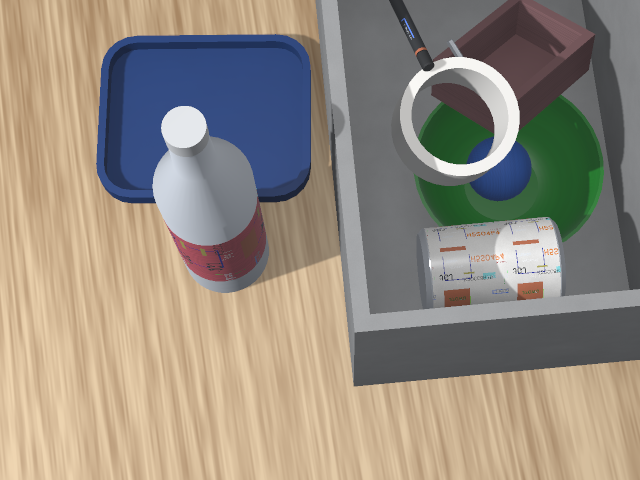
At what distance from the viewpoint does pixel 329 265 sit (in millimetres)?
1114

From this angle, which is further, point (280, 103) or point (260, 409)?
point (280, 103)

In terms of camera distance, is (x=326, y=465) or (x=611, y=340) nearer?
(x=611, y=340)

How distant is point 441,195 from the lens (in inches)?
43.70

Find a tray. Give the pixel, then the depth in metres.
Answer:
(519, 57), 1.108 metres

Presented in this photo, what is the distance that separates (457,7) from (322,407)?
0.396 m

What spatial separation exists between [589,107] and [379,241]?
231 millimetres

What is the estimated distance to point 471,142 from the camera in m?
1.131

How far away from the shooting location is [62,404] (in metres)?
1.084

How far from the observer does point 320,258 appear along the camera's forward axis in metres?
1.116

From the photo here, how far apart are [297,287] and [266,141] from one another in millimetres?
140

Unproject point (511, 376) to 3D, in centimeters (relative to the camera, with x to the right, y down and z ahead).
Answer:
(16.5, 11.8, 108.2)

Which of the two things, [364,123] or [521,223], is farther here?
[364,123]

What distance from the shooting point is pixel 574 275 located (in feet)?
3.619

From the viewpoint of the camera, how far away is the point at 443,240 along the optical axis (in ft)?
3.241

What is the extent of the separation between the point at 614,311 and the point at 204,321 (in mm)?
379

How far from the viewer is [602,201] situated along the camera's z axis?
1.122m

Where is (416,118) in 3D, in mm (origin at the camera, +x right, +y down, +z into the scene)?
(88, -111, 1148)
